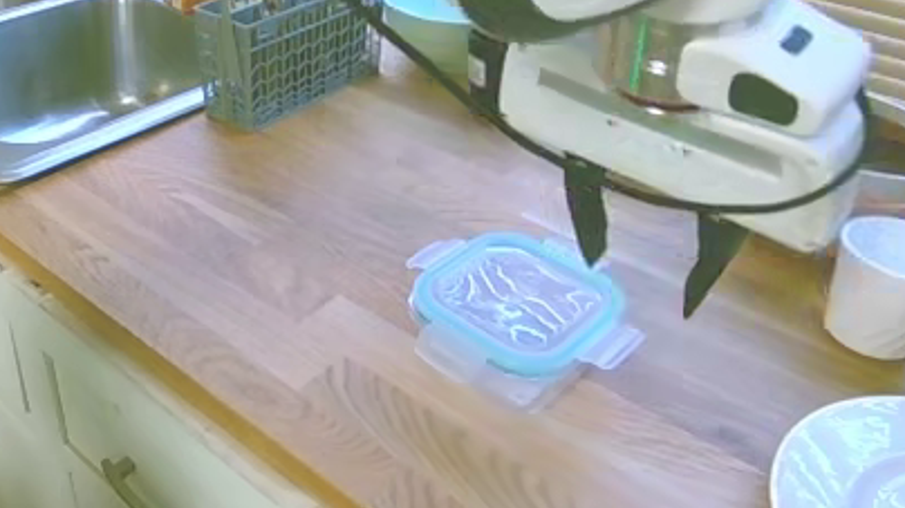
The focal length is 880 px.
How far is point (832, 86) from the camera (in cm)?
39.5
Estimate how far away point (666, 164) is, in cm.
48.2
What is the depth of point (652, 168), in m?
0.490
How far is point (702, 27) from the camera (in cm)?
40.3
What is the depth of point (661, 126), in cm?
47.4
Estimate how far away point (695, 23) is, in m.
0.404
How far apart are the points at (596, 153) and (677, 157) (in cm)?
5.1
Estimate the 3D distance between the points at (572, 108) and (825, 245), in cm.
14.6
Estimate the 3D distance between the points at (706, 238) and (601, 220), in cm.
6.9
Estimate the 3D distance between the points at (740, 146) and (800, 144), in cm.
3.8
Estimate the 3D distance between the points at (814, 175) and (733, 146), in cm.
4.2
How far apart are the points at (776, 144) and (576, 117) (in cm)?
11.3
